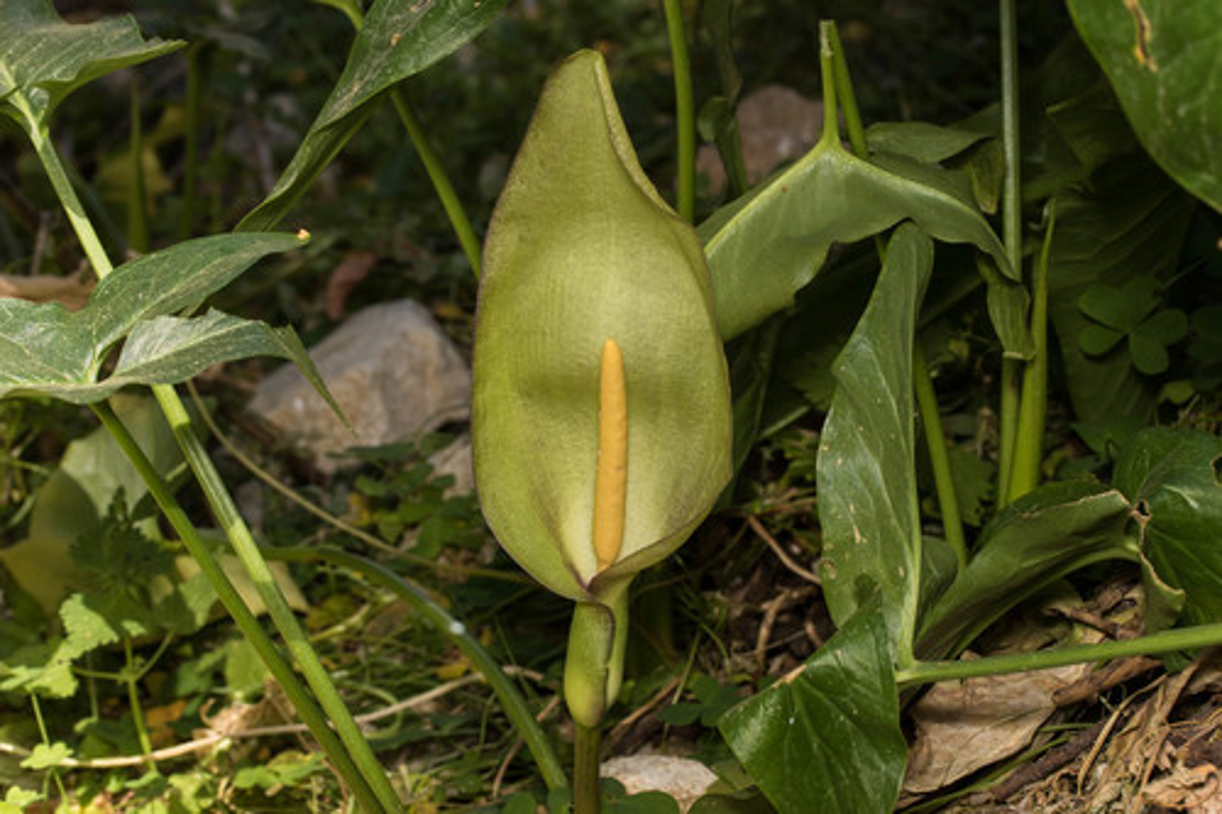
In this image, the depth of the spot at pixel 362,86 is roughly 0.550 m.
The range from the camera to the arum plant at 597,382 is 0.542 m.
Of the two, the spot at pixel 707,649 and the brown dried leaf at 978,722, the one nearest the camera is the brown dried leaf at 978,722.
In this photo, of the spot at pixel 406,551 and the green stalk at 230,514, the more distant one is the spot at pixel 406,551.
